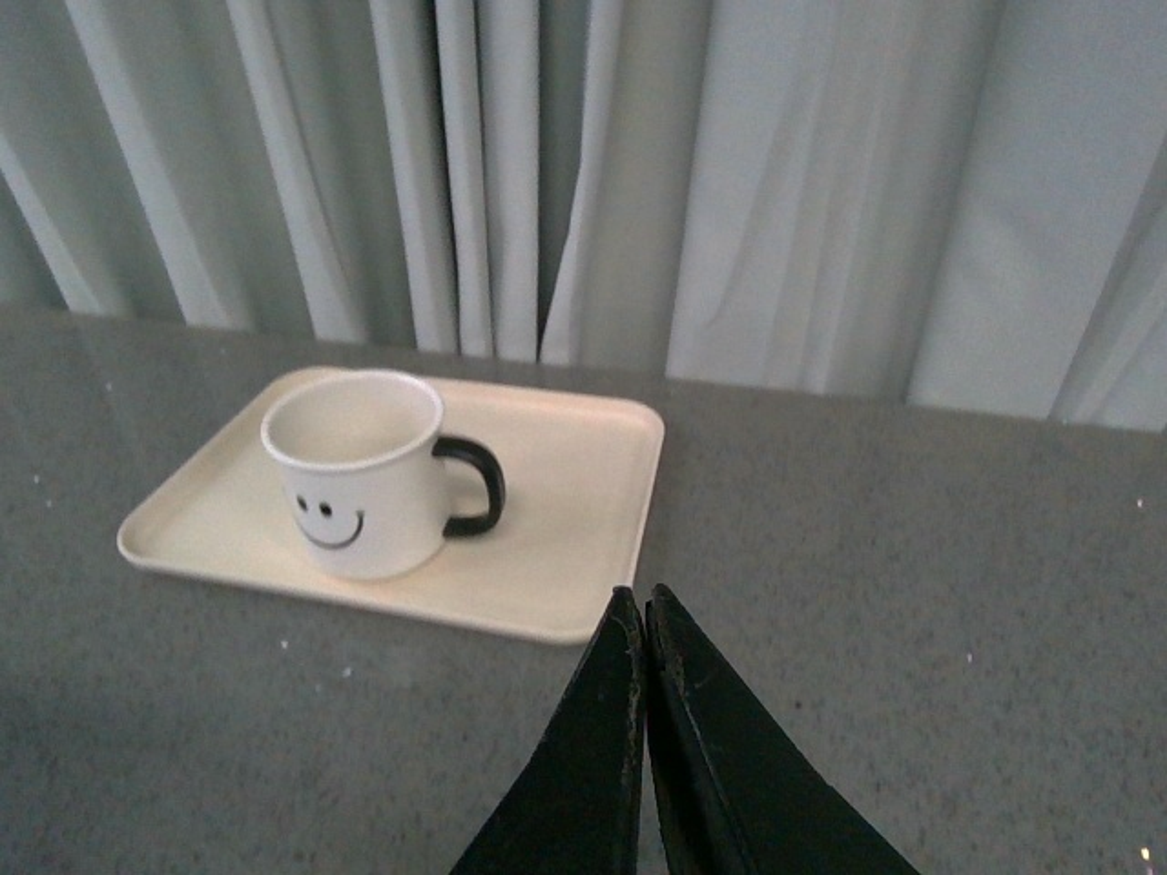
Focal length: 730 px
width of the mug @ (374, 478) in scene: 9.1 cm
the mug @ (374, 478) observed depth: 36.7 cm
